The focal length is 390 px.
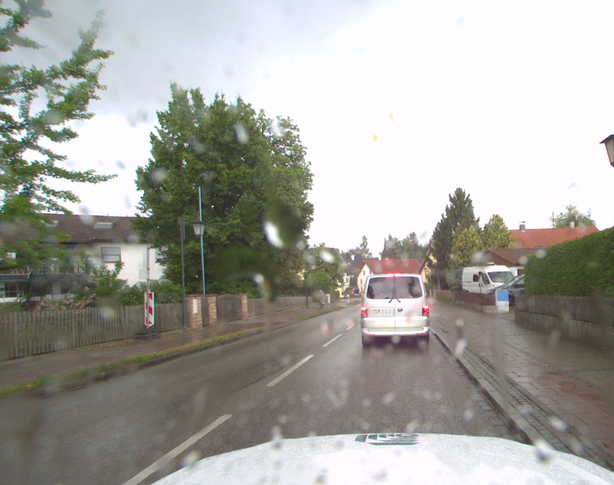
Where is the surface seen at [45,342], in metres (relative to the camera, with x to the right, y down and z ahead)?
(-5.98, 2.40, 10.23)

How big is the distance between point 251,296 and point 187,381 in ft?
57.2

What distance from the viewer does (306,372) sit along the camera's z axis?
722cm

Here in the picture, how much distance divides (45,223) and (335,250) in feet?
171

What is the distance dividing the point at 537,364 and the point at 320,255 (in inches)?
2185

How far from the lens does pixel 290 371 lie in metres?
7.42

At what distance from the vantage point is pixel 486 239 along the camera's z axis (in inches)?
1300

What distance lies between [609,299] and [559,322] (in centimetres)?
256

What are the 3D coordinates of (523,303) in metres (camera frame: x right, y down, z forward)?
(7.65, 2.08, 12.30)

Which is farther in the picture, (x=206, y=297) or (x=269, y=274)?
(x=269, y=274)

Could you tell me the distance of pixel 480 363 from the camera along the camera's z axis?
641 centimetres

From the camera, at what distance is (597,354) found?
6234mm

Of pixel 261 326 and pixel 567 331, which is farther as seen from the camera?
pixel 261 326

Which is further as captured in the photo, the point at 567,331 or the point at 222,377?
the point at 567,331

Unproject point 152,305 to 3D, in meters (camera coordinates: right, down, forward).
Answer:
(-4.83, 2.09, 13.58)

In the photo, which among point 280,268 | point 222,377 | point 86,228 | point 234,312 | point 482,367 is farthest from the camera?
point 86,228

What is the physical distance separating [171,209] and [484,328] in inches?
638

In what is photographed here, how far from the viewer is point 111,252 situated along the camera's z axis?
126 ft

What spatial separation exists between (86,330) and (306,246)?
75.4 ft

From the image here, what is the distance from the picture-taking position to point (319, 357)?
29.4ft

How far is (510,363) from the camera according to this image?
20.2 feet

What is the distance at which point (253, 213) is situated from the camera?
76.3 feet

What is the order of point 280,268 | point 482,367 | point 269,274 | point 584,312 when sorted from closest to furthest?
point 482,367
point 584,312
point 269,274
point 280,268
